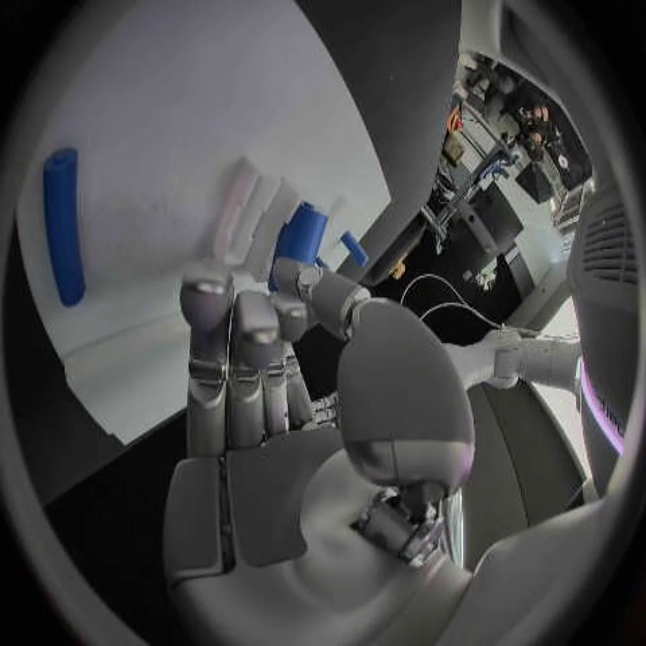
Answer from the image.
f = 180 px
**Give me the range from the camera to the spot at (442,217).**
Around 88.5cm.

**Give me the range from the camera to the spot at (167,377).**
Around 15.9cm.

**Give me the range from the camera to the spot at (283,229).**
Around 11.9cm.

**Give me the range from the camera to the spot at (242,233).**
Around 10.6cm.

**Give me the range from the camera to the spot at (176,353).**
Around 14.7cm.

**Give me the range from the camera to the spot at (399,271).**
Around 198.6cm.

